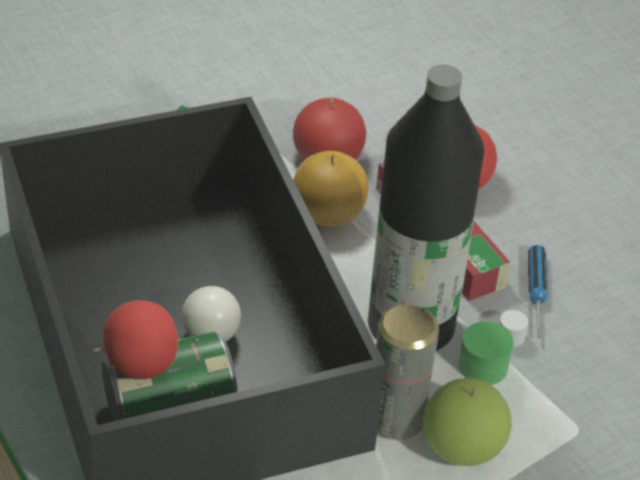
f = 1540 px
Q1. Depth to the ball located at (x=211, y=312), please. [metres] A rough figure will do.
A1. 1.5 meters

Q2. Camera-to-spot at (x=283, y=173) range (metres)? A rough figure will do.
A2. 1.5 meters

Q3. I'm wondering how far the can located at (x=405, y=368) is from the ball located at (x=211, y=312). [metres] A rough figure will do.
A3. 0.2 meters

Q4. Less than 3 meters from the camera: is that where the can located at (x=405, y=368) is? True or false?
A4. true

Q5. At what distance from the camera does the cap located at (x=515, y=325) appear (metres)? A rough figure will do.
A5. 1.5 meters

